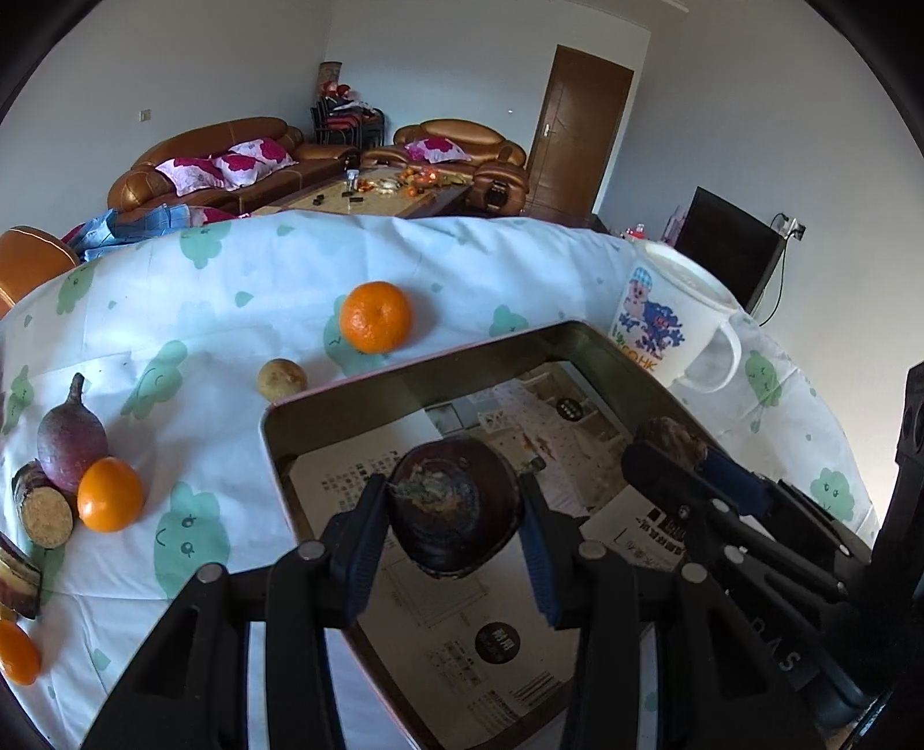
> Estimate the width of the dark round fruit at pixel (454, 508): is it below 2 cm? Answer in JSON.
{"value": false}
> To get to the dark round fruit at pixel (454, 508), must the open tin at pixel (278, 439) move right or left in the picture? Answer in JSON.
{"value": "right"}
> For the open tin at pixel (278, 439) to reach the dark round fruit at pixel (454, 508), which depth direction relative to the camera is needed: farther or closer? Answer in JSON.
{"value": "closer"}
